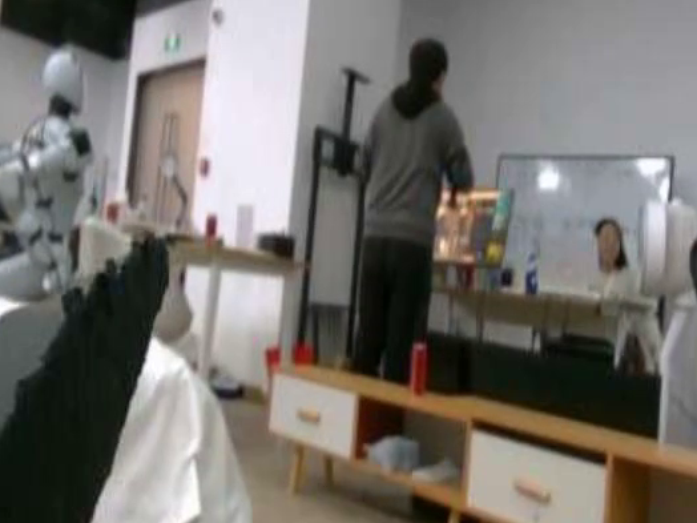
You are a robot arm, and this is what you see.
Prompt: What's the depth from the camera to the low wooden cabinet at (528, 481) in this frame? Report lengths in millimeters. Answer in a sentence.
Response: The low wooden cabinet at (528, 481) lies at roughly 1829 millimeters from the camera.

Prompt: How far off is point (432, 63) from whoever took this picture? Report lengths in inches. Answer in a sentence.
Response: Point (432, 63) appears at a camera distance of 114.4 inches.

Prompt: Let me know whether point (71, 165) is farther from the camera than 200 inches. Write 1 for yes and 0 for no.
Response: 0

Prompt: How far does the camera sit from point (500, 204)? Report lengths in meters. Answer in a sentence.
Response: Measured from the camera, point (500, 204) is 3.355 meters away.

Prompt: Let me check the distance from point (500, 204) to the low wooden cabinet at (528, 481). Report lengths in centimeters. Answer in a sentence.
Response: The distance of point (500, 204) from the low wooden cabinet at (528, 481) is about 170.5 centimeters.

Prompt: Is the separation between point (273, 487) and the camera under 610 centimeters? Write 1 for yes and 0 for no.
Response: 1

